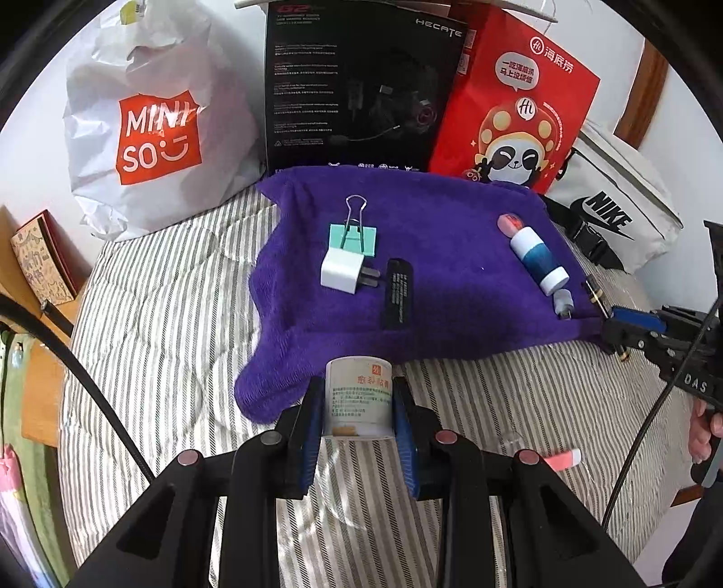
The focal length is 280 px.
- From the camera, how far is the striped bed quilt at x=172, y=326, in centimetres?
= 19.5
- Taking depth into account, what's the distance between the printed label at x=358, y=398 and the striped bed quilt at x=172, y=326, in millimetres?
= 184
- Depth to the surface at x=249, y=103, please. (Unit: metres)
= 0.211
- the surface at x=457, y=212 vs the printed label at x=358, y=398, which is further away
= surface at x=457, y=212
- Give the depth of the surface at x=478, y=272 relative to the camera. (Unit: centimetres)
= 25.8
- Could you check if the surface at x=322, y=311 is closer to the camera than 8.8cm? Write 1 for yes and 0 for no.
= 0
